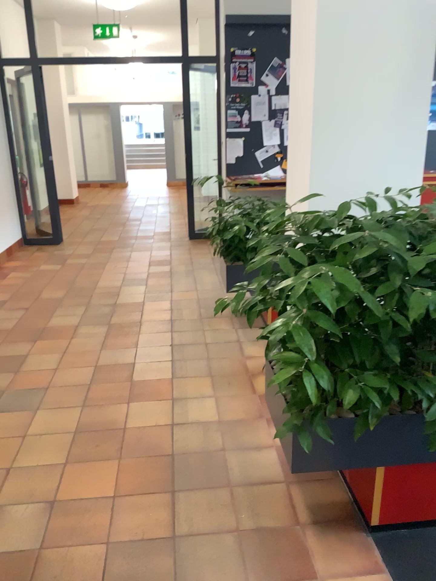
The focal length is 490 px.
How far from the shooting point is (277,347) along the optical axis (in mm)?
1504

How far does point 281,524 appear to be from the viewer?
1903mm

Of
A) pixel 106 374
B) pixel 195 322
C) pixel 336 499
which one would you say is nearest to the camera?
pixel 336 499

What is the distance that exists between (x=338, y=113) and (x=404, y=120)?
13.4 inches

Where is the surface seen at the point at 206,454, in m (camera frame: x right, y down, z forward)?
(-0.05, 0.82, 2.34)

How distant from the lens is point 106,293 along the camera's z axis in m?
4.62

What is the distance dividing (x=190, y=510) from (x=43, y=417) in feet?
3.60

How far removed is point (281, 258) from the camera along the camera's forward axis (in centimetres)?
167

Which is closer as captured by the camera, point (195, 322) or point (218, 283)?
point (195, 322)

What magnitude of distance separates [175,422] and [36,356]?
1.33 m

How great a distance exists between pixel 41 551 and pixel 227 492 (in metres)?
0.76

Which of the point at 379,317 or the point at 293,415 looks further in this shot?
the point at 293,415

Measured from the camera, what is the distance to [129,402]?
2.79 m

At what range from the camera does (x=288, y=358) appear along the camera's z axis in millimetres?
1458

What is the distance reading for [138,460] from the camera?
2291mm

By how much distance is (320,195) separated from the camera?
7.57 feet

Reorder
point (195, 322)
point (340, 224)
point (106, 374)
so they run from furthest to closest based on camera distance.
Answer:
1. point (195, 322)
2. point (106, 374)
3. point (340, 224)

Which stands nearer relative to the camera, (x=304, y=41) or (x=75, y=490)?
(x=75, y=490)

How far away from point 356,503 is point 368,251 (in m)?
1.03

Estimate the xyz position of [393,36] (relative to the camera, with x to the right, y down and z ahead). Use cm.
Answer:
(82, -116, 227)

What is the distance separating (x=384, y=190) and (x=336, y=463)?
100 cm

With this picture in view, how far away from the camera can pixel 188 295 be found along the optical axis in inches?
176

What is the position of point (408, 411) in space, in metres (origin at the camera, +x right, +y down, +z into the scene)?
(0.67, 0.45, 1.71)
